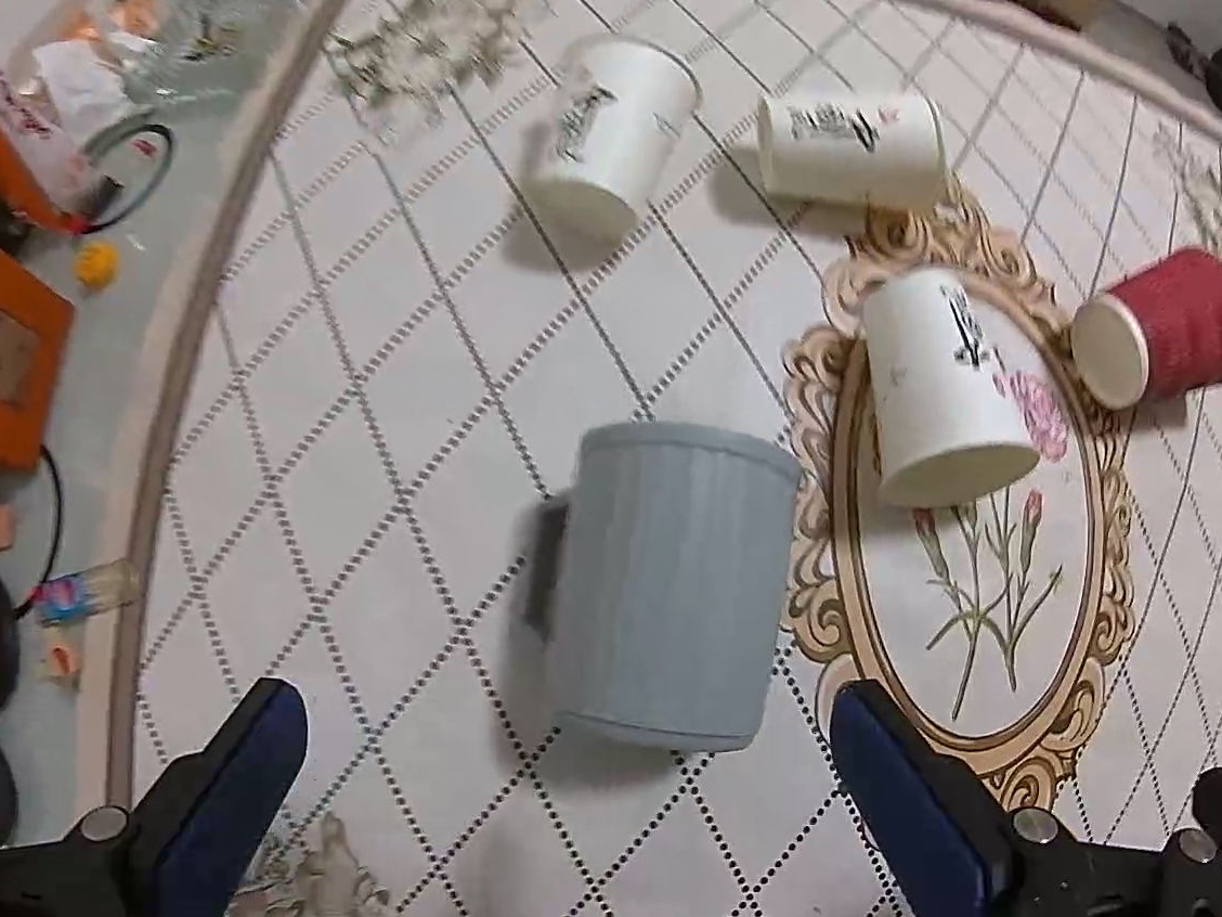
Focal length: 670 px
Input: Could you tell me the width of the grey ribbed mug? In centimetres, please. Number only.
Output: 7.7
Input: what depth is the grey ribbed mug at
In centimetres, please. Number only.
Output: 20.4
